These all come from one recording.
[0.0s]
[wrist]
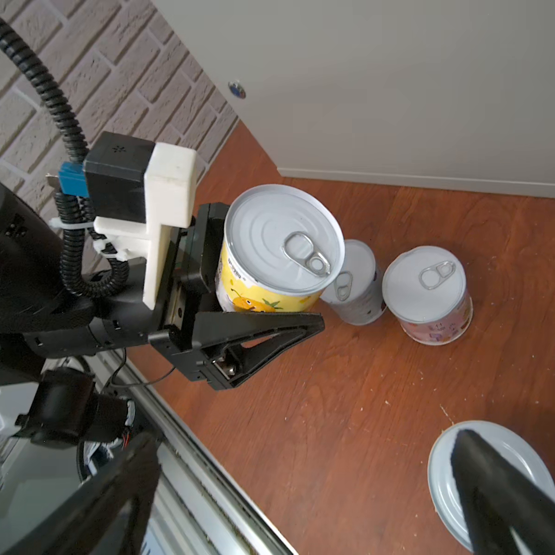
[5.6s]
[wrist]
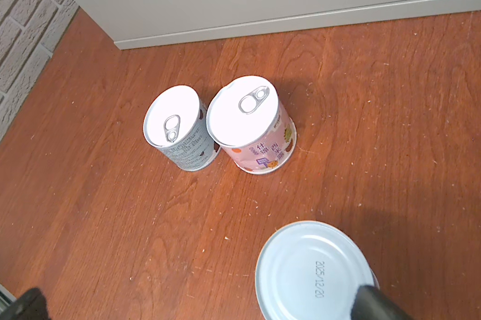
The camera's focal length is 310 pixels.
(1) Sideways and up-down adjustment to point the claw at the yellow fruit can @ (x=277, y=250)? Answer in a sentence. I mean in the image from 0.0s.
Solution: The move is 1.3 cm to the left and 1.6 cm up.
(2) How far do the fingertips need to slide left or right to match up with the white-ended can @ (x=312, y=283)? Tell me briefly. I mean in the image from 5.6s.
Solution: Close to 7.7 cm to the right.
